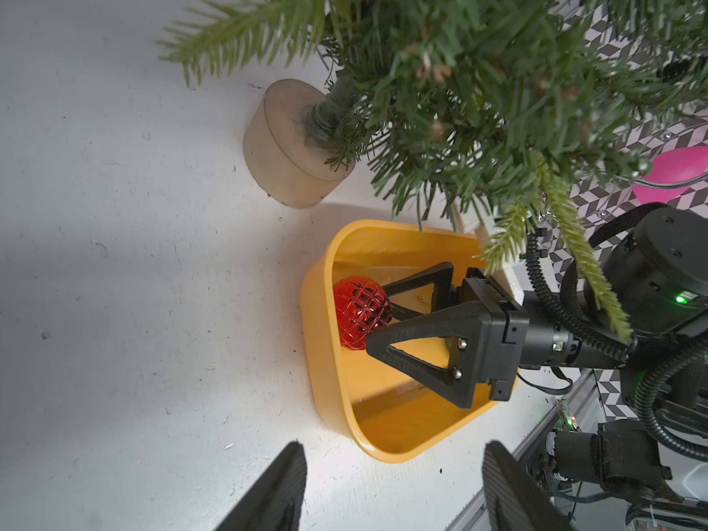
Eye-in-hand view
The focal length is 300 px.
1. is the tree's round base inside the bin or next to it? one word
Next
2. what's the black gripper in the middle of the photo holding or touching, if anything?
Its fingers are at a round red object with a crisscross pattern.
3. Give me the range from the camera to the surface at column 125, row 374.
17.6 centimetres
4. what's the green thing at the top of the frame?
It's a small artificial-looking evergreen tree on a round base.
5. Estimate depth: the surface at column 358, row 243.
25.0 centimetres
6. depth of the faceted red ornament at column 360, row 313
22.7 centimetres
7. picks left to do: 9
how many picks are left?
There are 9 picks left.
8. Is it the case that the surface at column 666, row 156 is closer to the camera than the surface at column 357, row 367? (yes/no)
no
